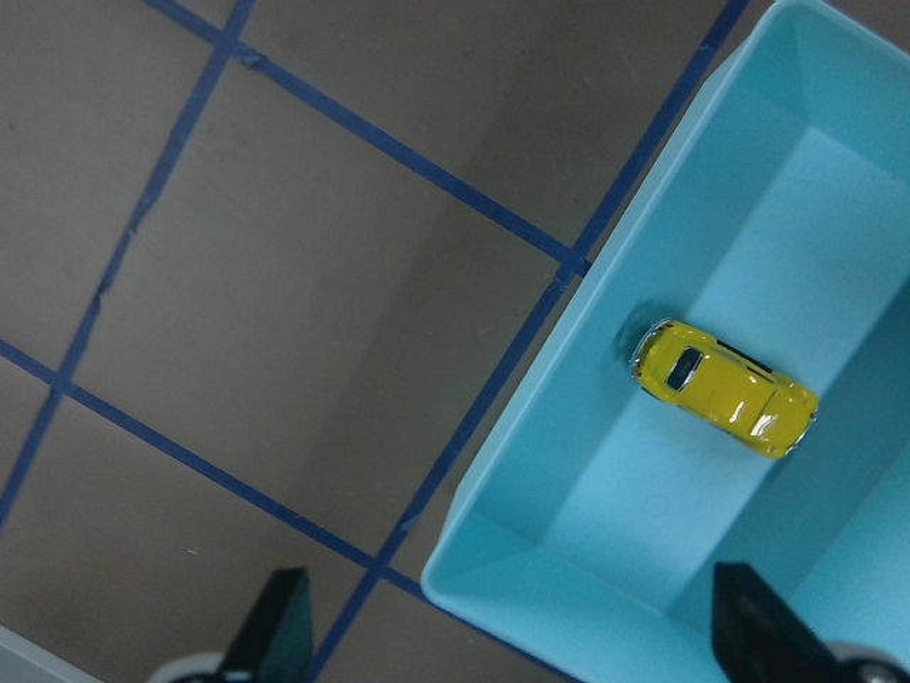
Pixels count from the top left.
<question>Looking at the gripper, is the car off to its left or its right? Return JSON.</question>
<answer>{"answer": "right"}</answer>
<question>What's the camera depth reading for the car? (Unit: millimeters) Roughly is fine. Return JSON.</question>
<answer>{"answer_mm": 368}</answer>
